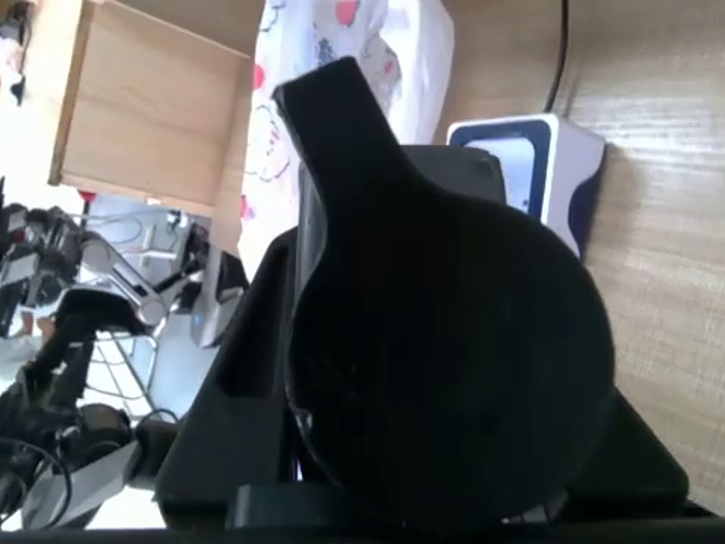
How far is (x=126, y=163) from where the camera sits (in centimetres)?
77.6

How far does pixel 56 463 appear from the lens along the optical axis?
47.8 cm

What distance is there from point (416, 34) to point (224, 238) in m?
0.491

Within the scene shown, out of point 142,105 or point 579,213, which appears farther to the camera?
point 142,105

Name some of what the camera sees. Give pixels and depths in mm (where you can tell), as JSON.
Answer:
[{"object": "dark packet", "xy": [461, 334]}, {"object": "scanner", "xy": [520, 153], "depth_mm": 329}]

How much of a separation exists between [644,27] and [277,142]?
12.81 inches

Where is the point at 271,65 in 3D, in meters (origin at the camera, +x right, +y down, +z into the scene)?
(-0.090, -0.203, 0.483)

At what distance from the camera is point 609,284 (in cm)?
32.1

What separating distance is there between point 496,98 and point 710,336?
0.236m

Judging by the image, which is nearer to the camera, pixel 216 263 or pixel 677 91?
pixel 677 91

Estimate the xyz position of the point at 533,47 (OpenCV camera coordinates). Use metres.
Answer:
(0.134, -0.175, 0.392)

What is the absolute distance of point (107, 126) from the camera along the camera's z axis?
0.743 m

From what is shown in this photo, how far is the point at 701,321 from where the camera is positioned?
280mm

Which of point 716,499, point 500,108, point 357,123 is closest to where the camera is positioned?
point 357,123

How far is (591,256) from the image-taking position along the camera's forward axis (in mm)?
332

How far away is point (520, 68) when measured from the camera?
399 millimetres

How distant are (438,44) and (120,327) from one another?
2.497 meters

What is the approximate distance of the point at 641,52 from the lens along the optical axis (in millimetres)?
329
